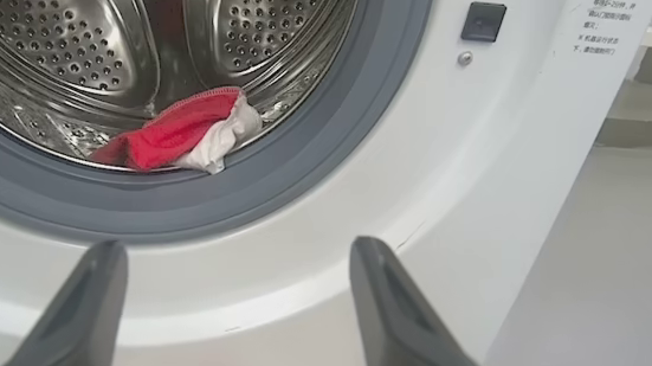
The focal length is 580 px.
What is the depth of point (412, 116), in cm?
37.6
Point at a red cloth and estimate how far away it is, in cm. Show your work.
Pixel: (149, 147)
Opposite edges: (118, 164), (239, 95)
Apparent size = √((239 - 118)² + (164 - 95)²) = 139 px
True size ≈ 11.3 cm
Distance from the camera = focal length · true size / apparent size = 580 · 11.3 / 139 = 47.2 cm
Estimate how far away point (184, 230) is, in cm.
40.4
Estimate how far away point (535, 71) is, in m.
0.349
